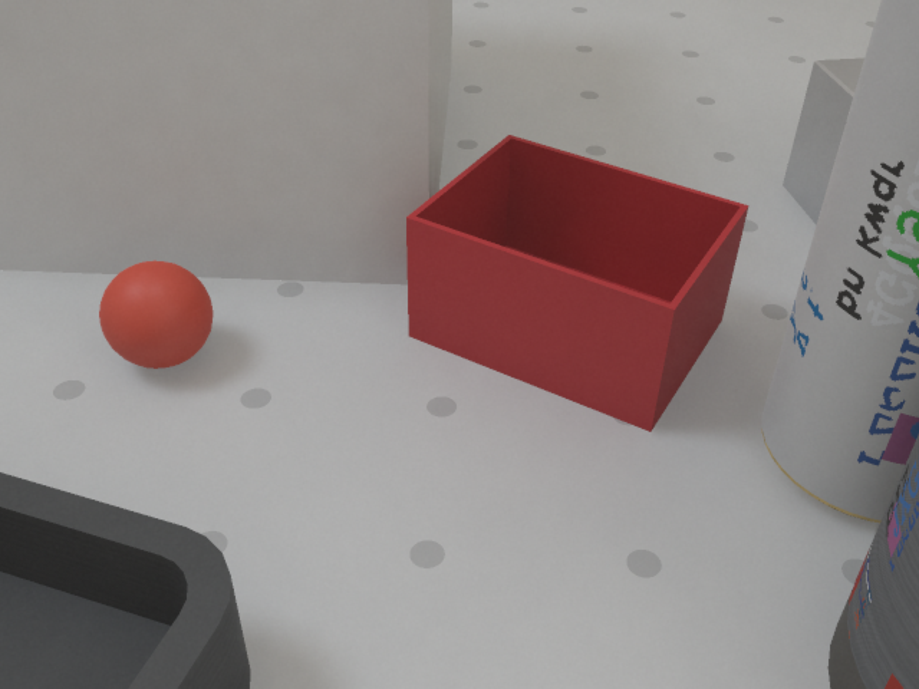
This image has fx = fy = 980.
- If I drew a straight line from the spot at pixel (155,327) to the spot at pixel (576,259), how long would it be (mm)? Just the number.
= 123
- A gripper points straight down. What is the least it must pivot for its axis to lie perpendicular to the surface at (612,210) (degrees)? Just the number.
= 90
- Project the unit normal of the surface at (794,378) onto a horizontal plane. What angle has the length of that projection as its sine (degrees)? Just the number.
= 90
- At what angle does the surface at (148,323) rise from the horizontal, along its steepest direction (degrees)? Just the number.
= 62
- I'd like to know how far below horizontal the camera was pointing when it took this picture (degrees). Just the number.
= 39
